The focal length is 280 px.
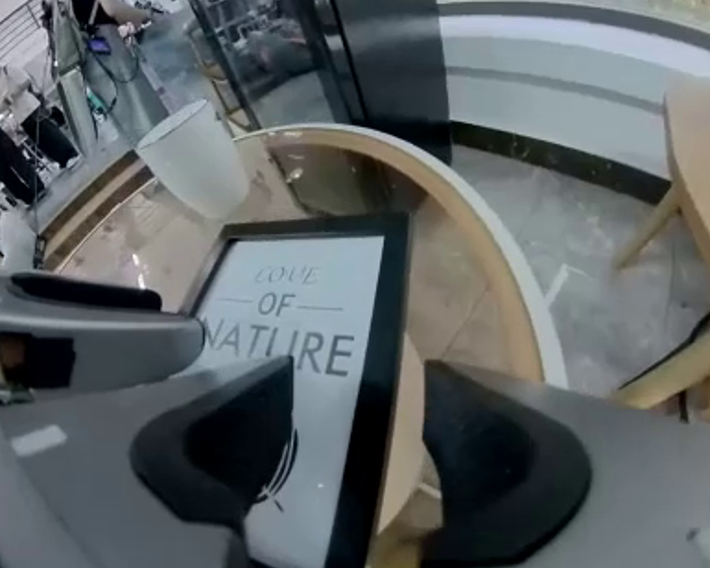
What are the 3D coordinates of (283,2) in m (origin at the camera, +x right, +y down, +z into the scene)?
(-0.114, -0.415, 0.281)

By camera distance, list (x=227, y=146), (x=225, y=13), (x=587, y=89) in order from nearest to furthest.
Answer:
(x=227, y=146), (x=225, y=13), (x=587, y=89)

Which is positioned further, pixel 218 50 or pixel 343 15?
pixel 218 50

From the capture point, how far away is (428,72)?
520mm

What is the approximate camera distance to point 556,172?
694 mm

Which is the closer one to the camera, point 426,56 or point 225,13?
point 225,13

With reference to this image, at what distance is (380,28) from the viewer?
0.36 m

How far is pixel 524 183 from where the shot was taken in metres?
0.72

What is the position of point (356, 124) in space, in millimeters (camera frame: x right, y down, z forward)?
(3, -281, 440)

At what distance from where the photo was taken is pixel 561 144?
611mm

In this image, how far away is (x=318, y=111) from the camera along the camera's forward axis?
455 mm

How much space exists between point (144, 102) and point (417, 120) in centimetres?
136.2

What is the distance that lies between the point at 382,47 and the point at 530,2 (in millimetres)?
643

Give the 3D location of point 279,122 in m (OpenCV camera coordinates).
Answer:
(-0.182, -0.372, 0.569)

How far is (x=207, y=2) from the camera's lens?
34.6cm

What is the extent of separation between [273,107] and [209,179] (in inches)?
17.42

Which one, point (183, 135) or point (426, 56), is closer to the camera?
point (183, 135)

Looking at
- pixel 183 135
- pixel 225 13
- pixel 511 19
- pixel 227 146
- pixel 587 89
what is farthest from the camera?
pixel 511 19

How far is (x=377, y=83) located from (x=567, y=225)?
1.976 feet

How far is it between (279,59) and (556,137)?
74.4cm

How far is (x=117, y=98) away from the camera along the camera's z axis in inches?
35.40

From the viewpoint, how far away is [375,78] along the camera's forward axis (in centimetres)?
41.2

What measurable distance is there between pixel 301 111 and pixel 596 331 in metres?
0.78
